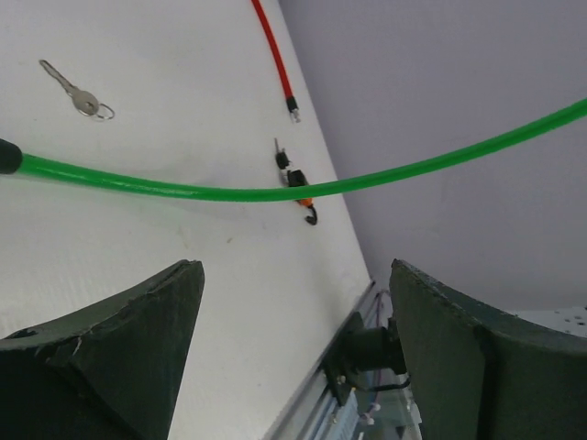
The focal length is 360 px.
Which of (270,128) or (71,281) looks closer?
(71,281)

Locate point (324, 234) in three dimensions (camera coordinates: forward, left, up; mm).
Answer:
(629, -53, -18)

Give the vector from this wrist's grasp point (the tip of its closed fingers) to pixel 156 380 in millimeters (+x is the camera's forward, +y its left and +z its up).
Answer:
(-46, 40, -28)

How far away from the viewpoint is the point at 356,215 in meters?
0.85

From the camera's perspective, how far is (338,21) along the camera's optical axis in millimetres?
809

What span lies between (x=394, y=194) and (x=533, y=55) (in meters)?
0.37

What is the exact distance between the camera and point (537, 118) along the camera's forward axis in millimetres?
696

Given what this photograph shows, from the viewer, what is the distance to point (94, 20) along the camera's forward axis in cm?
29.0

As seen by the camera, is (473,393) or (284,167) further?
(284,167)

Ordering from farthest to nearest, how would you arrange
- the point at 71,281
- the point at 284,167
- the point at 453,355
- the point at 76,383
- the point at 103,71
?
1. the point at 284,167
2. the point at 103,71
3. the point at 71,281
4. the point at 453,355
5. the point at 76,383

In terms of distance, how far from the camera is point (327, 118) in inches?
33.20

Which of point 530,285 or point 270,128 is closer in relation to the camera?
point 270,128

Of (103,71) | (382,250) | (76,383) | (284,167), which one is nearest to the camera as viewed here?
(76,383)

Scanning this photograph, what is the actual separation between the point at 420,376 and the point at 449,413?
2.1 cm

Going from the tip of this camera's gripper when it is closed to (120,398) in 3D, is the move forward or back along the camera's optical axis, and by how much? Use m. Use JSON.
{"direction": "back", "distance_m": 0.067}

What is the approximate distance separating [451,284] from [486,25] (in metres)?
0.54

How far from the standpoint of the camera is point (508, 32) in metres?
0.70

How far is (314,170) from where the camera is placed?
0.68 meters

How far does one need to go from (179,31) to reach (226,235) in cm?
23.6

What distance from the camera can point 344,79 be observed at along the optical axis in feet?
2.69

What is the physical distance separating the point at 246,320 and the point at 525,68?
72.3cm

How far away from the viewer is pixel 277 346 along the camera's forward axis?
15.46 inches

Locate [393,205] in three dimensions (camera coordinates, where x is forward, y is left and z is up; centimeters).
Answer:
(81.7, -22.7, 4.1)

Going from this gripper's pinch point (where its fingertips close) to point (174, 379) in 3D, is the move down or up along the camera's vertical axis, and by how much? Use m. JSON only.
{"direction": "down", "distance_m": 0.034}

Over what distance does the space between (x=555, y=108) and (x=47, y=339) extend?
86.0 centimetres

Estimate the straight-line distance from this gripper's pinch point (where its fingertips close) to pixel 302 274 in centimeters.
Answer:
35.6

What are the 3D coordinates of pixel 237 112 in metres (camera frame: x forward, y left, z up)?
(0.469, 0.074, 0.146)
